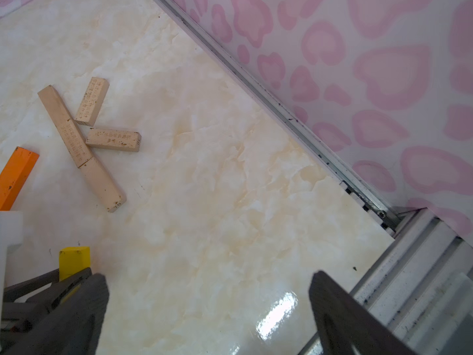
### If some code reports x(the orange block @ (4, 192)) > x(the plain wood block @ (107, 191)) for this photo, which way across the image, right or left, does its x-axis run?
left

### If the image were displayed upside down on a monitor, which of the wooden block @ (98, 84) or the plain wood block @ (107, 191) would a viewer see further down the screen?
the wooden block

### In standard image coordinates, where y grows downward, which of the wooden block @ (98, 84) or the yellow block @ (74, 257) has the smaller y value?
the wooden block

### To approach the plain wood block @ (107, 191) from its side facing away from the gripper, should you come in from the right or left, in the camera's view?
left

### Taking leftward in the camera view as positive, is the sideways position of the orange block @ (4, 192) minus that of the gripper positive or negative?
positive

